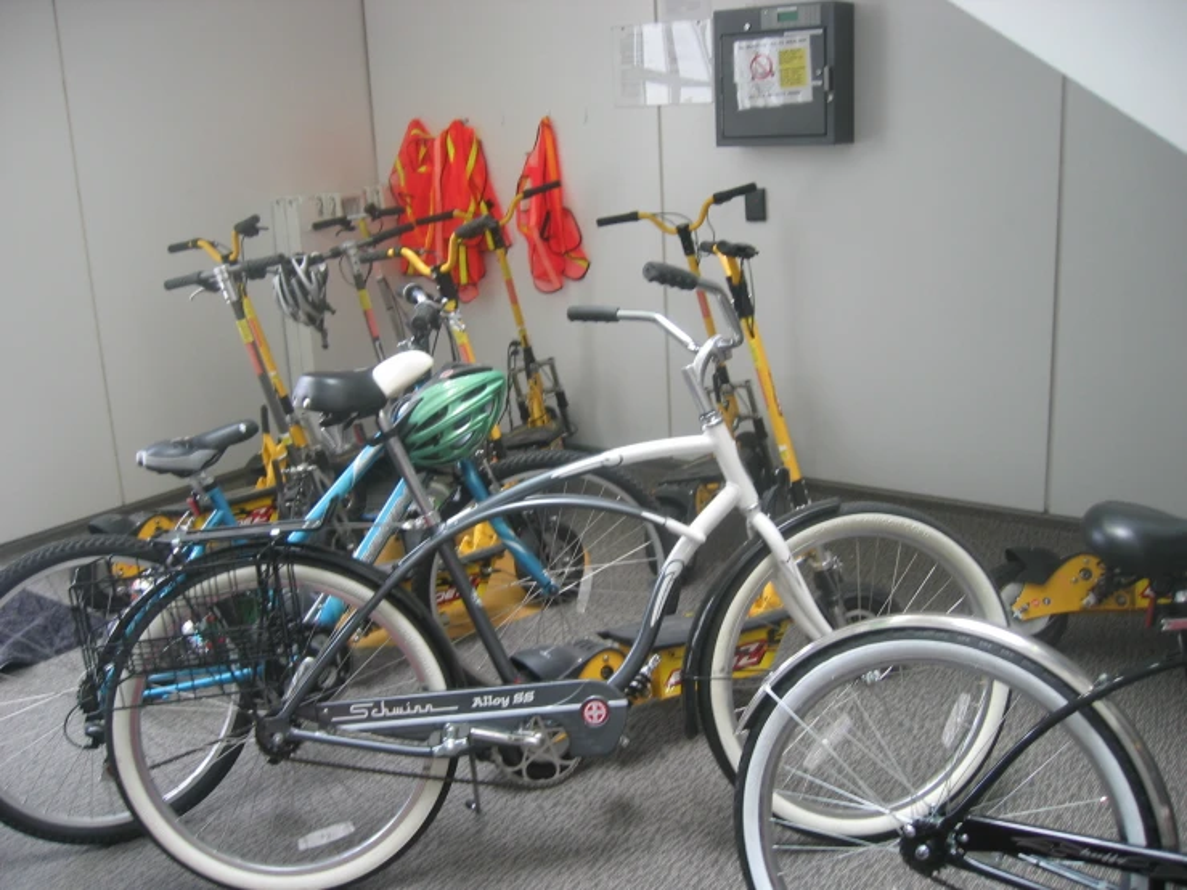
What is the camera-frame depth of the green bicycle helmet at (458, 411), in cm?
229.9
